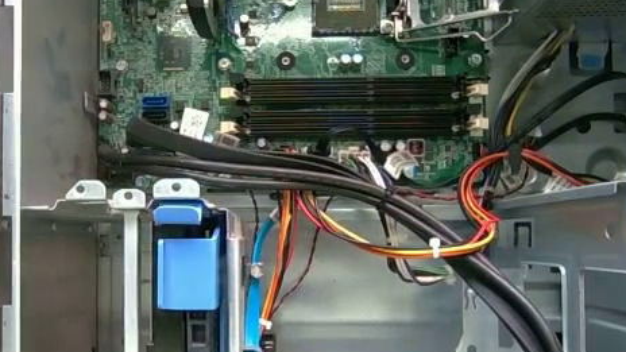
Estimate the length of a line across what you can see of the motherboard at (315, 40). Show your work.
Real span ≈ 24.4 cm
Edges: (100, 40), (483, 40)
Apparent span = 483 - 100 = 383 px
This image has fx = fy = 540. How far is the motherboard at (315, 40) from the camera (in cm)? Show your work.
Distance from the camera = focal length × real span / apparent span = 540 × 24.4 / 383 = 34.4 cm
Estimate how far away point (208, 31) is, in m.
0.307
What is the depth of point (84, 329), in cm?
32.5
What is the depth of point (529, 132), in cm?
32.4
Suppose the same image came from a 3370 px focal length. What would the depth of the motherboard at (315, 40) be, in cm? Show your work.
Distance from the camera = focal length × real span / apparent span = 3370 × 24.4 / 383 = 214.7 cm
